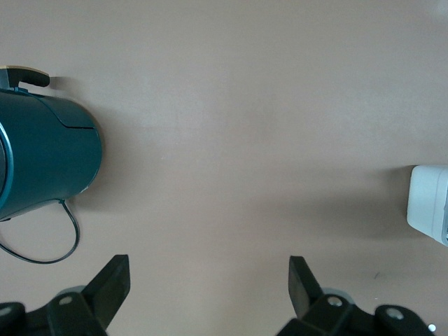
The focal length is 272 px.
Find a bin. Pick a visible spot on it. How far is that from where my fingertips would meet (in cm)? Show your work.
Where the fingertips would meet: pixel (209, 273), depth ~ 16.4 cm
Bin: pixel (428, 210), depth ~ 52.6 cm
Forward = object depth - fingertip depth = 52.6 - 16.4 = 36.2 cm
Right of the fingertips ~ 40.7 cm
Down from the fingertips ~ 1.6 cm
Total distance = sqrt(forward**2 + right**2 + down**2) = sqrt(36.2**2 + 40.7**2 + 1.6**2) = 54.5 cm
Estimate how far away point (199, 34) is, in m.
0.585
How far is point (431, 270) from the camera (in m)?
0.623
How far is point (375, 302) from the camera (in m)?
0.638
